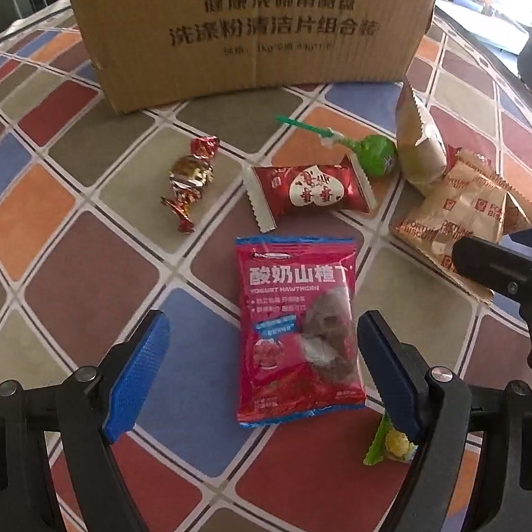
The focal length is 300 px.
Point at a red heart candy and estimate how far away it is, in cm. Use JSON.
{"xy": [311, 192], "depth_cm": 13.9}
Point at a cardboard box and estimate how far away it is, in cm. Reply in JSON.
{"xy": [257, 1], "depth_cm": 13.2}
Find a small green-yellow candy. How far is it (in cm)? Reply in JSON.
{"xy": [389, 441], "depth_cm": 9.5}
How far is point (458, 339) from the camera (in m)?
0.127
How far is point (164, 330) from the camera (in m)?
0.107
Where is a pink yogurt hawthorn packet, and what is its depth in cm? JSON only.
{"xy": [296, 329], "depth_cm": 11.6}
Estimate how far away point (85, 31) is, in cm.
11.8
